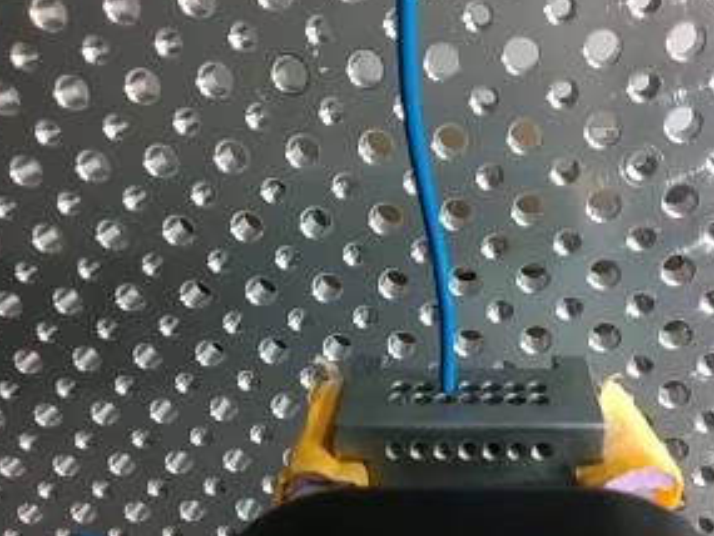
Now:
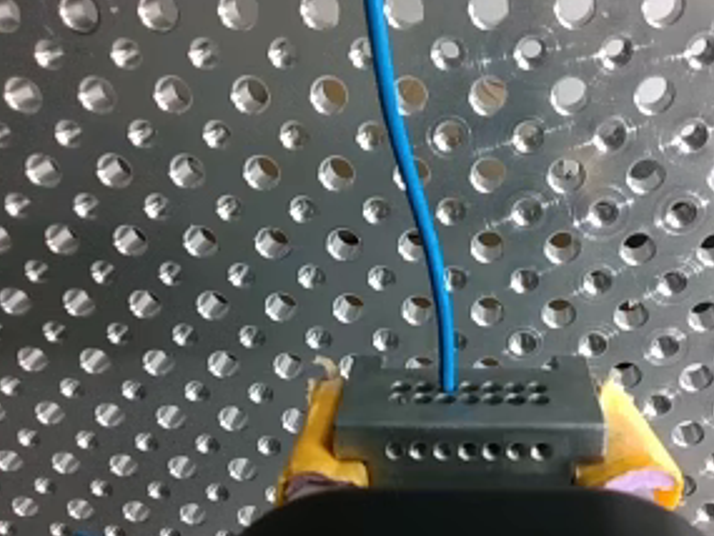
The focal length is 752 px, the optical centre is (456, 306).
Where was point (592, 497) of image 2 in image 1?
on the gripper
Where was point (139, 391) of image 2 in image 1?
hidden
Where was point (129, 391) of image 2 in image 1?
hidden
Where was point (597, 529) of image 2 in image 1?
on the gripper
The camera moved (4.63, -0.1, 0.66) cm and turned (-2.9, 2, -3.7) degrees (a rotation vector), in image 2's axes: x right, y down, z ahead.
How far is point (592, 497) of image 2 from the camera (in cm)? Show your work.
Same point in image 1: it moves with the camera, so can't triangulate
Depth ~ 8.2 cm
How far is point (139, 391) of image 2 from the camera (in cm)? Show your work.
Same point in image 1: hidden, so can't triangulate
Depth ~ 24.0 cm
